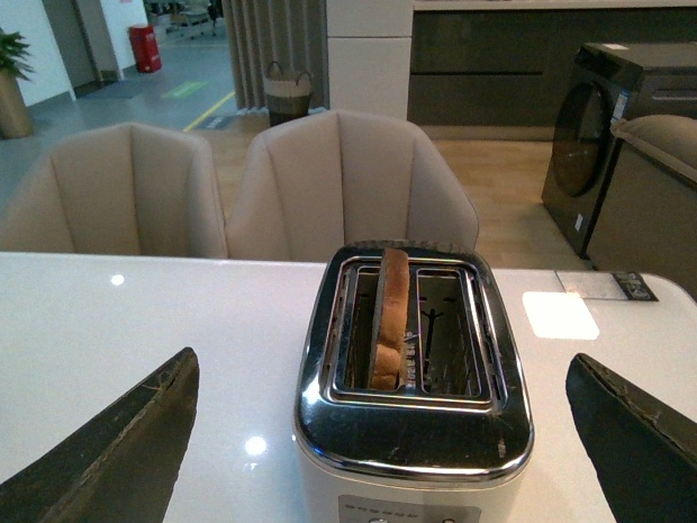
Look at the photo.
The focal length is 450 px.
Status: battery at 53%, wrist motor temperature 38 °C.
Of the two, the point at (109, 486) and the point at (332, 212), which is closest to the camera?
The point at (109, 486) is nearer the lens.
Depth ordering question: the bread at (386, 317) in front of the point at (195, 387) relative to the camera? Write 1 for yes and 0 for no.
0
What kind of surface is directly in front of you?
A glossy white tabletop
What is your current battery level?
My battery is at 53%.
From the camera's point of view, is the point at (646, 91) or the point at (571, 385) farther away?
Probably the point at (646, 91).
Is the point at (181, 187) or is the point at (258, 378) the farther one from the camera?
Looks like the point at (181, 187).
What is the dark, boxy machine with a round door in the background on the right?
A front-loading washing machine
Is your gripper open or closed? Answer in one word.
Open
